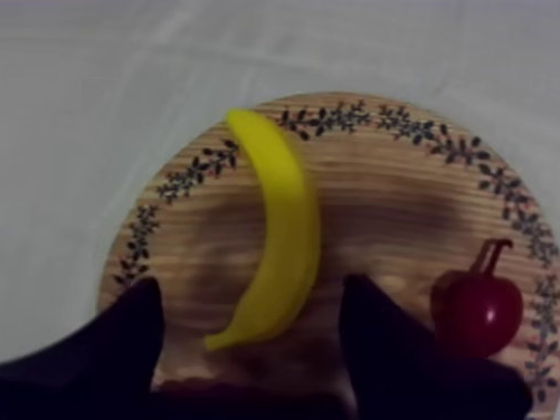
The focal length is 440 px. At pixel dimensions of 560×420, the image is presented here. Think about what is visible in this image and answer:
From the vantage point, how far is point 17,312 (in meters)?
0.286

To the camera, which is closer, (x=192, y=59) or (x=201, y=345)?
(x=201, y=345)

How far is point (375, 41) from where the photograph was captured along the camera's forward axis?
28.6 cm

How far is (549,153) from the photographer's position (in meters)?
0.249

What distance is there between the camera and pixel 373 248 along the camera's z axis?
254 millimetres

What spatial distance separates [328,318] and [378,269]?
0.042 m

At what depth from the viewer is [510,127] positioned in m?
0.257

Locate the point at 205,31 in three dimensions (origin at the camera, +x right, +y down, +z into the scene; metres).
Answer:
(-0.057, -0.138, 0.313)

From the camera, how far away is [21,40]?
352 mm

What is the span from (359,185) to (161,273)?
138 millimetres

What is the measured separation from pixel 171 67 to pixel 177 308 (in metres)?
0.177

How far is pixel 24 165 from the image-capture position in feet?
1.035

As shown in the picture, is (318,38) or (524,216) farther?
(318,38)

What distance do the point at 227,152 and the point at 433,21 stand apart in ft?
0.582

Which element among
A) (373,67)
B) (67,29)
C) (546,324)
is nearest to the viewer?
(546,324)

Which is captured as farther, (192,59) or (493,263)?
(192,59)

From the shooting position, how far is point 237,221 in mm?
275

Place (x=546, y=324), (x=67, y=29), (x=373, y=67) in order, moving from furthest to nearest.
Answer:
(x=67, y=29)
(x=373, y=67)
(x=546, y=324)

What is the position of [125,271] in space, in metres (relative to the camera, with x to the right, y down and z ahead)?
(-0.104, 0.042, 0.278)

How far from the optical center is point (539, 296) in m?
0.223

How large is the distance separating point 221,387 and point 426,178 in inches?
7.06

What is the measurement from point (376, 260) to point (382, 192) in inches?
1.62

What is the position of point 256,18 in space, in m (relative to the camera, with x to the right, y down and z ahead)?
(-0.017, -0.146, 0.308)
